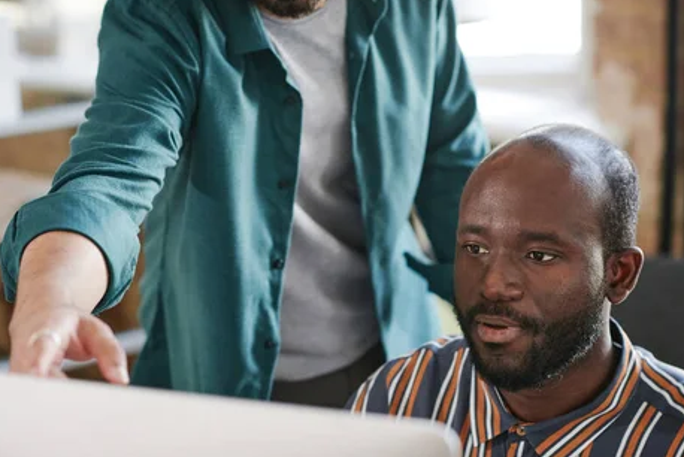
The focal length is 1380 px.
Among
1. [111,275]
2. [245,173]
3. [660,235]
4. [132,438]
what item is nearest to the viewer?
[132,438]

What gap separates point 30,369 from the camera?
983 millimetres

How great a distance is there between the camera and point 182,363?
1728mm

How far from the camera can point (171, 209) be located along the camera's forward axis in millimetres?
1669

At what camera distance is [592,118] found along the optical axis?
10.5 ft

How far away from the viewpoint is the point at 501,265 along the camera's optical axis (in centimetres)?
131

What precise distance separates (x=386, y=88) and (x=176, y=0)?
30 cm

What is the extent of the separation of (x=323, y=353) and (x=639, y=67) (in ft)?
5.13

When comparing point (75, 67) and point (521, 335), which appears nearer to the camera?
point (521, 335)

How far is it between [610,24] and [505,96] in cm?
46

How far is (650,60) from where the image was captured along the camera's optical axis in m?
3.03

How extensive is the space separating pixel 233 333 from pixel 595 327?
1.66ft

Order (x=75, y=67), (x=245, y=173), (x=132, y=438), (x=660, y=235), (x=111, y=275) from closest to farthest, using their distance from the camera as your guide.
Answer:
(x=132, y=438) < (x=111, y=275) < (x=245, y=173) < (x=660, y=235) < (x=75, y=67)

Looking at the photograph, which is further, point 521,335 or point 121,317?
point 121,317

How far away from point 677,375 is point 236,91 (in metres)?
0.58

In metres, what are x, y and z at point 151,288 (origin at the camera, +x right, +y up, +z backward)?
(-0.24, -0.08, -1.74)

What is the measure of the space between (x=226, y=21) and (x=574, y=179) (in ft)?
1.56

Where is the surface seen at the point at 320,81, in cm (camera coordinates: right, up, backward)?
(-3, 18, -168)

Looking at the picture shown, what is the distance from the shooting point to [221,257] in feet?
5.37

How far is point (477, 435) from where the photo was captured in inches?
54.9

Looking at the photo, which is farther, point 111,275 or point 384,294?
point 384,294

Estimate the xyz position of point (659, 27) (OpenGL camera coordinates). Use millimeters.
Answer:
(685, 433, -2993)

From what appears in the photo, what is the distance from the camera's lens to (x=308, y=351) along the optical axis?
1740mm
